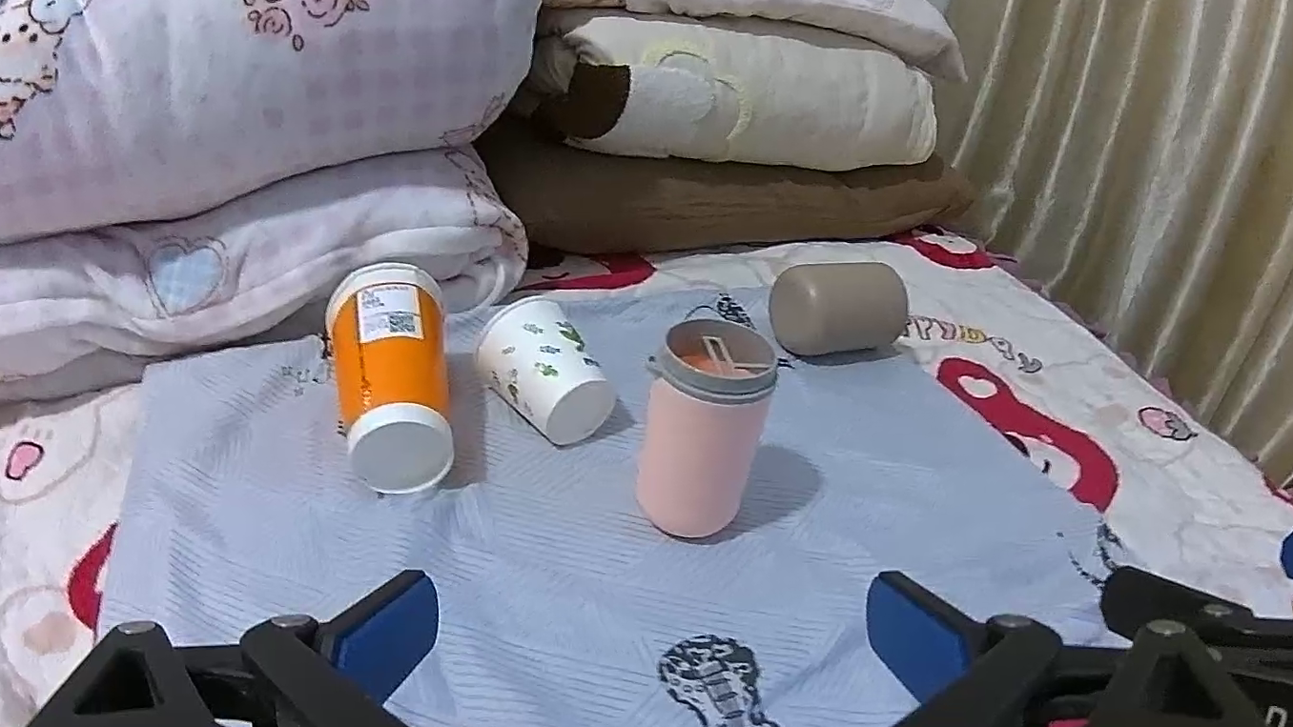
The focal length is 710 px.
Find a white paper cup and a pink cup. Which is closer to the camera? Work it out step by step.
White paper cup: pixel (532, 355), depth: about 44.2 cm
Pink cup: pixel (718, 373), depth: about 35.8 cm
Compare the depths: 35.8 < 44.2
Closer: pink cup
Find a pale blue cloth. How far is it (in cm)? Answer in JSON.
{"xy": [596, 643], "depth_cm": 33.9}
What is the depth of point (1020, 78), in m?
1.133
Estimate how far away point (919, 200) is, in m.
0.866
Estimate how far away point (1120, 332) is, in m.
0.982
